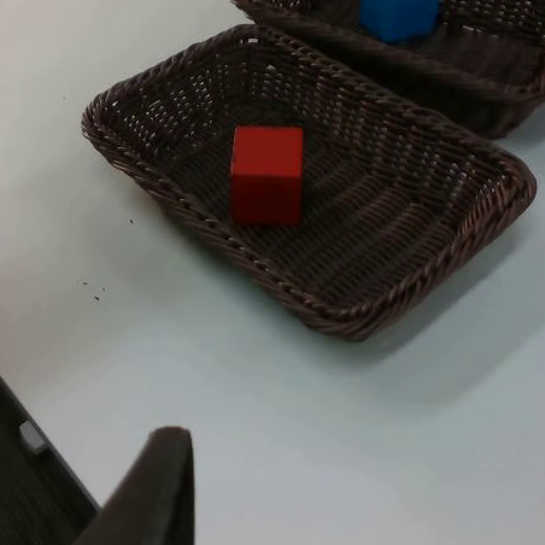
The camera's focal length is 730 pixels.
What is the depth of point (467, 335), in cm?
47.3
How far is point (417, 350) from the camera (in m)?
0.468
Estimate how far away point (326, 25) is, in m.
0.593
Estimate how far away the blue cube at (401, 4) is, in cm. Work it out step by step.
Actual span ≈ 6.7 cm
Edge pixels: (361, 4), (438, 4)
Span in pixels = 438 − 361 = 77 px
Depth = focal length × actual span ÷ span in pixels = 730 × 6.7 ÷ 77 = 63.5 cm
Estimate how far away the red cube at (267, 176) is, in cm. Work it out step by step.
Actual span ≈ 6.8 cm
Edge pixels: (267, 127), (267, 223)
Span in pixels = 223 − 127 = 96 px
Depth = focal length × actual span ÷ span in pixels = 730 × 6.8 ÷ 96 = 51.7 cm
